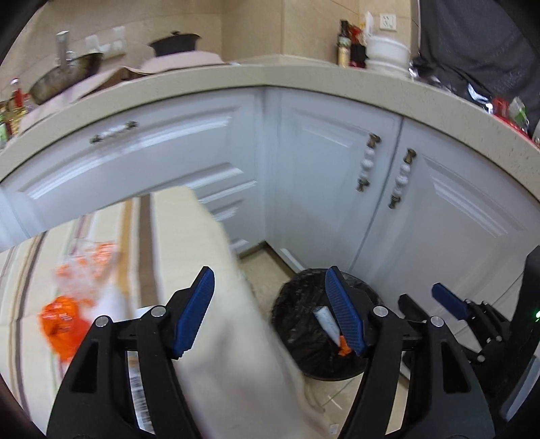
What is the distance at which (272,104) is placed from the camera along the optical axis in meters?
0.534

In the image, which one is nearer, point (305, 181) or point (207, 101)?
point (207, 101)

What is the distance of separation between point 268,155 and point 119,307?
1.969ft

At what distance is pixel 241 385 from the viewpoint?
0.423 feet

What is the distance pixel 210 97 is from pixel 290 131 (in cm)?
23.2

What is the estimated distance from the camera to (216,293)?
0.655 feet

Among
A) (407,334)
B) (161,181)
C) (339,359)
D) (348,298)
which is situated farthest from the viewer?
(161,181)

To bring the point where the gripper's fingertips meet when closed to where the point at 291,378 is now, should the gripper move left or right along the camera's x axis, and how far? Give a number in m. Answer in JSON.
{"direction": "right", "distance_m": 0.019}

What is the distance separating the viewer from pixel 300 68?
14.39 inches

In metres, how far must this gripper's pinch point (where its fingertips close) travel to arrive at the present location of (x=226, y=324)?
0.088

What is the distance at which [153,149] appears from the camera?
43.8 cm

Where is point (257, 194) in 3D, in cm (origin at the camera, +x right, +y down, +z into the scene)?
(-4.7, -8.8, 74.3)

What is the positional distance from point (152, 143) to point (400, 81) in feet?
1.743

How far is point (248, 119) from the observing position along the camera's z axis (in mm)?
554

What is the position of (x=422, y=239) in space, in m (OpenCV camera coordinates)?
(0.290, 0.040, 0.321)

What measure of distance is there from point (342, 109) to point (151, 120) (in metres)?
0.426

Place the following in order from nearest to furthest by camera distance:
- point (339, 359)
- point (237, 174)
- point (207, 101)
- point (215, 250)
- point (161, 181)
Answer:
1. point (215, 250)
2. point (339, 359)
3. point (207, 101)
4. point (161, 181)
5. point (237, 174)

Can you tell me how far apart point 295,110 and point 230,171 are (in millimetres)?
272

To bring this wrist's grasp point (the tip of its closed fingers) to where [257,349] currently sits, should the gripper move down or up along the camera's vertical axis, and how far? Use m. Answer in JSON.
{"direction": "down", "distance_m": 0.082}

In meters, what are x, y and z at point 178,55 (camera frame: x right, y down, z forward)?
(-0.293, -0.514, 0.458)

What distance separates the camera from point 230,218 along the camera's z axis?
733mm

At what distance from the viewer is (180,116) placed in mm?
433

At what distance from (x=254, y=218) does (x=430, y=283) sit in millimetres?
637

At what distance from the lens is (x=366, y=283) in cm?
48.9

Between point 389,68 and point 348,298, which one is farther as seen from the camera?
point 389,68

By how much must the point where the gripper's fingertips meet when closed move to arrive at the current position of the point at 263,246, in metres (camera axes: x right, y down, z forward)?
(-0.037, 0.098, 0.849)

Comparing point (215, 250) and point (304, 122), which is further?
point (304, 122)
